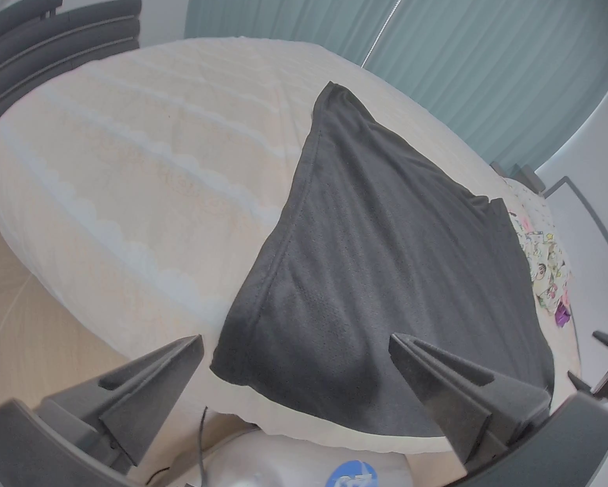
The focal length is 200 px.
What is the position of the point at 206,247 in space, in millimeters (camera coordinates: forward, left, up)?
(115, 58, -3)

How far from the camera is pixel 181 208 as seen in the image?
0.393ft

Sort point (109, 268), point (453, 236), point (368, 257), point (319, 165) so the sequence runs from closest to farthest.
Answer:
point (109, 268) → point (368, 257) → point (319, 165) → point (453, 236)

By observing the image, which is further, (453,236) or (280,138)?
(453,236)

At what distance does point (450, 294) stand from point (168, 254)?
0.768 ft

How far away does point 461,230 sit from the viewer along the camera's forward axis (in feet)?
0.834

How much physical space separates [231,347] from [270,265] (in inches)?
2.02

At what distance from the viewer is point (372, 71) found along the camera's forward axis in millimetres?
1131

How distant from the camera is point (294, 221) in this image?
0.142 meters

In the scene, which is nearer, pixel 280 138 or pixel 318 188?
pixel 318 188

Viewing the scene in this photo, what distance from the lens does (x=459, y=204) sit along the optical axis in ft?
0.976

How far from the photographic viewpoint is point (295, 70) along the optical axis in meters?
0.380

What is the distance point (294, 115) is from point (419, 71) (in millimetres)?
1522

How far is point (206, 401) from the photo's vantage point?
89 millimetres

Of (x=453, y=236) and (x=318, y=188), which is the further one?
(x=453, y=236)

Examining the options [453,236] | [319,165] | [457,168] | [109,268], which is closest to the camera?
[109,268]

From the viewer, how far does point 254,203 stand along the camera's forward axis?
0.476 feet

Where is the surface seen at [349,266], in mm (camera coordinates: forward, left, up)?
(139, -32, -16)

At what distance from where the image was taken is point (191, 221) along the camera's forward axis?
11.8 centimetres

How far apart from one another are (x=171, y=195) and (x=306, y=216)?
96mm

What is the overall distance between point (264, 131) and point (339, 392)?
23.4 cm

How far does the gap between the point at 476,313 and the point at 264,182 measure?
25.1cm

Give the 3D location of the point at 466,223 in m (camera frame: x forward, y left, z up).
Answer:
(0.274, -0.257, 0.030)
